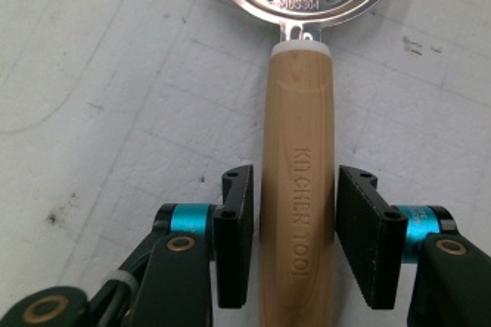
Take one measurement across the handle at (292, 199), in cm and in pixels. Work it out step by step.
True span ≈ 2.2 cm
Edge pixels: (261, 199), (333, 199)
Apparent span = 333 - 261 = 72 px
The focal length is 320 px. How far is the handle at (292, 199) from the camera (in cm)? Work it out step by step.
Distance = focal length · true span / apparent span = 320 · 2.2 / 72 = 9.8 cm
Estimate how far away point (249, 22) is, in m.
0.125
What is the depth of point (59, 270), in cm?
10.8
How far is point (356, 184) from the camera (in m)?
0.083
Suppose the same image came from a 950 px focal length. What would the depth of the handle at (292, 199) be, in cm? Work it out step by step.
Distance = focal length · true span / apparent span = 950 · 2.2 / 72 = 29.0 cm
